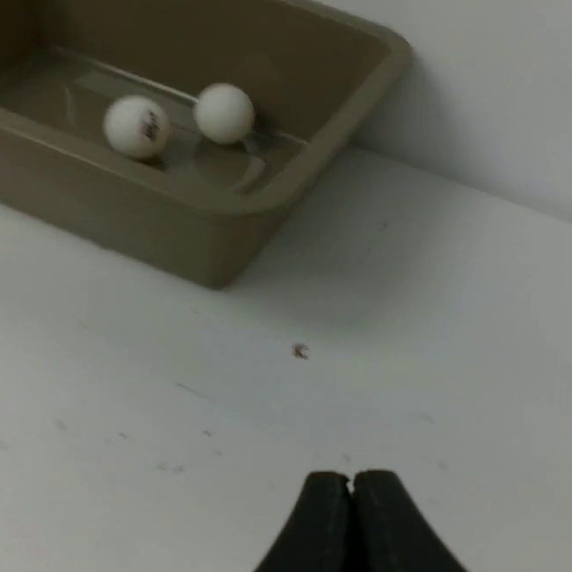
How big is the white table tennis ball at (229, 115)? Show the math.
Real span ≈ 3.9 cm
Edge pixels: (197, 104), (253, 124)
Span in the image = √((253 − 197)² + (124 − 104)²) = 59 px
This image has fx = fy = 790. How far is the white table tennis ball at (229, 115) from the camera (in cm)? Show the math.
Depth = focal length × real span ÷ span in the image = 790 × 3.9 ÷ 59 = 52.2 cm
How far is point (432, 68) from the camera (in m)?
0.522
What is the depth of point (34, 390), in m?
0.394
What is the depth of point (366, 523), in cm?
9.8
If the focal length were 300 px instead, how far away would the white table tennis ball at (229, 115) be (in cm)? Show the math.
Depth = focal length × real span ÷ span in the image = 300 × 3.9 ÷ 59 = 19.8 cm
